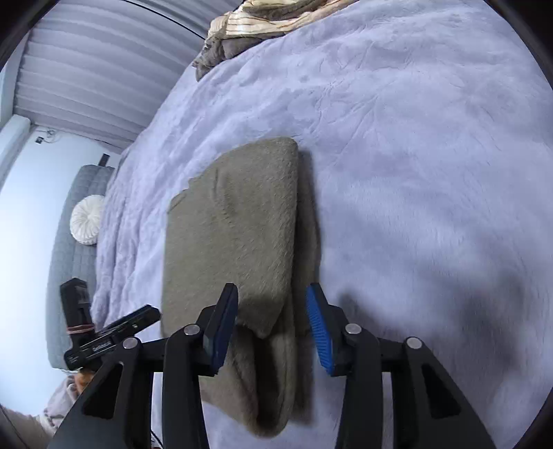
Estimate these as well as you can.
I need the depth offset of pixel 124,110 relative to pixel 244,397, please. Use inches. 49.0
What's the range from the camera to pixel 328,108 (inches)? 6.7
Determine whether pixel 186,223 or pixel 339,140 is closer to the camera. pixel 339,140
Now find how far pixel 328,108 is from pixel 124,110. Use inches. 82.7
